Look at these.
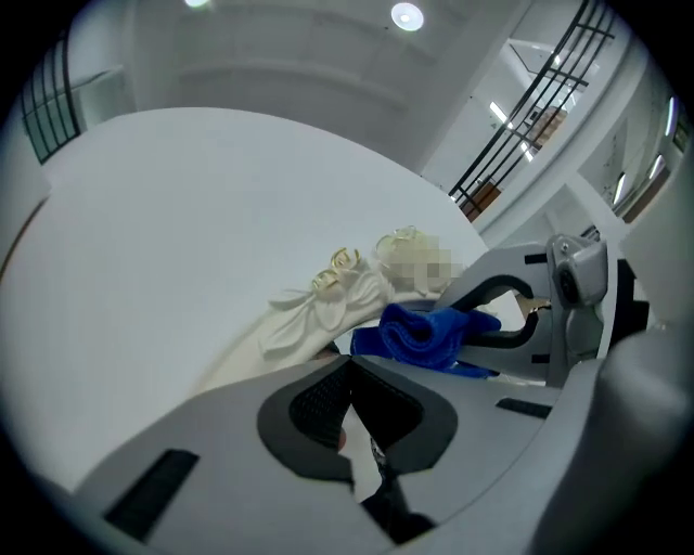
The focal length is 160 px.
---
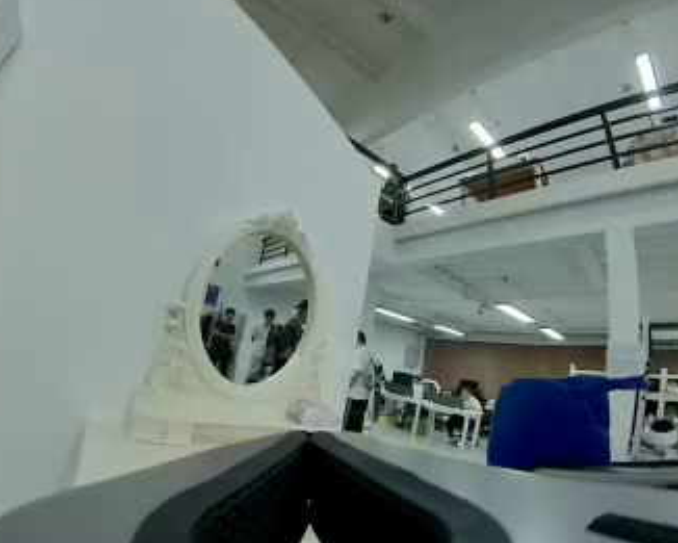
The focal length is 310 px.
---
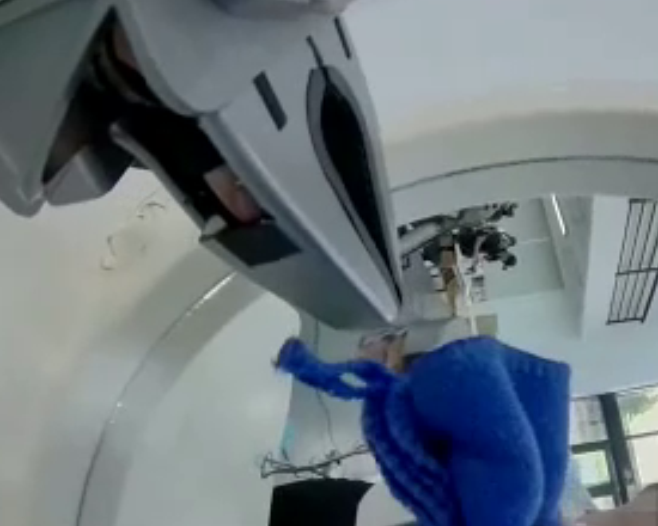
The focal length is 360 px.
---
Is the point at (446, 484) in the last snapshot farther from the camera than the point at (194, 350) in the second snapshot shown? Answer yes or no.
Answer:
no
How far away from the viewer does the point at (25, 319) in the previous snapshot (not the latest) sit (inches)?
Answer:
about 23.7 in
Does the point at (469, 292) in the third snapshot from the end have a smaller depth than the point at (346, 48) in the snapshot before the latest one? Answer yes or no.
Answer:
yes
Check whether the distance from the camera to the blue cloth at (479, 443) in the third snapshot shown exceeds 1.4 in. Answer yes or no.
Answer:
yes
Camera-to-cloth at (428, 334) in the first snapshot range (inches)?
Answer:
about 4.0 in
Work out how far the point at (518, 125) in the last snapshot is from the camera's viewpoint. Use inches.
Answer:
about 7.5 in
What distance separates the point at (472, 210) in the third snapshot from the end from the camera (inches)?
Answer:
about 85.6 in
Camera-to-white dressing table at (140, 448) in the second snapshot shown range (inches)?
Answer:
about 25.0 in
